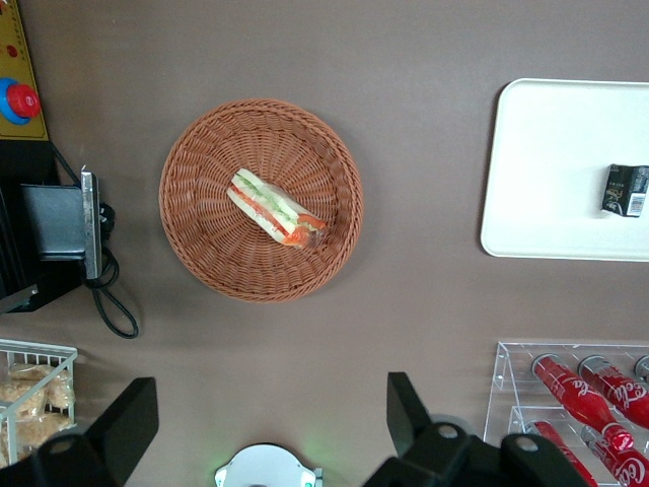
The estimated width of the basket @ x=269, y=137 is 29.3 cm.
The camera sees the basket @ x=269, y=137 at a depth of 58.0 cm.
